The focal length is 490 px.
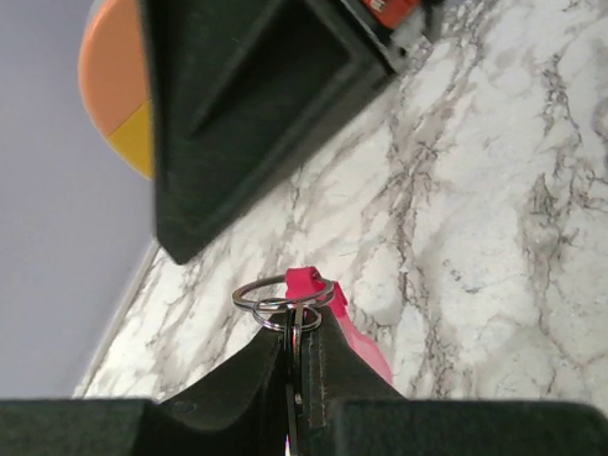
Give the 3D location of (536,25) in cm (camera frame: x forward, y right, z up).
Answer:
(48.0, 23.1, 20.1)

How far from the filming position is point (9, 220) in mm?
579

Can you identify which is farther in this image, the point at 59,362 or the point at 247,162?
the point at 59,362

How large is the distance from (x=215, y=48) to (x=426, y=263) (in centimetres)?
30.1

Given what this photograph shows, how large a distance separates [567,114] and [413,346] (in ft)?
0.753

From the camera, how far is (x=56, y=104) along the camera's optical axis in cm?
63.6

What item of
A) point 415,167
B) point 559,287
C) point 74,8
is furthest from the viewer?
point 74,8

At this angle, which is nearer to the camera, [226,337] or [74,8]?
[226,337]

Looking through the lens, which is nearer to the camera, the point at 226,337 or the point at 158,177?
the point at 158,177

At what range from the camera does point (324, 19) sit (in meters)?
0.100

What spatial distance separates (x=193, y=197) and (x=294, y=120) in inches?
1.42

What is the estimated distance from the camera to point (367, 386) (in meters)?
0.082

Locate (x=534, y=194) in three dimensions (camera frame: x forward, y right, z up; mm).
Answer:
(365, 177, 26)

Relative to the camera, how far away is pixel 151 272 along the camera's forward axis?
0.652m

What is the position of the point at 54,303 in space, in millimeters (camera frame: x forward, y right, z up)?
(606, -309, -94)

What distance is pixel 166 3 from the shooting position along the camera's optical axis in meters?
0.122

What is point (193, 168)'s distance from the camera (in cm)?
13.1

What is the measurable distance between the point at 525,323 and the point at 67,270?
0.545 meters

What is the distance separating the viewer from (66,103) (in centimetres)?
64.7

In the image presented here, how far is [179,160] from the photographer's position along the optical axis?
5.20 inches

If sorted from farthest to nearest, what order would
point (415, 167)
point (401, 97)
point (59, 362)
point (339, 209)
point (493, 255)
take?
point (59, 362) → point (401, 97) → point (339, 209) → point (415, 167) → point (493, 255)

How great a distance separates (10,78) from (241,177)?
599 millimetres

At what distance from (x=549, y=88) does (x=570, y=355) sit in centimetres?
24.9
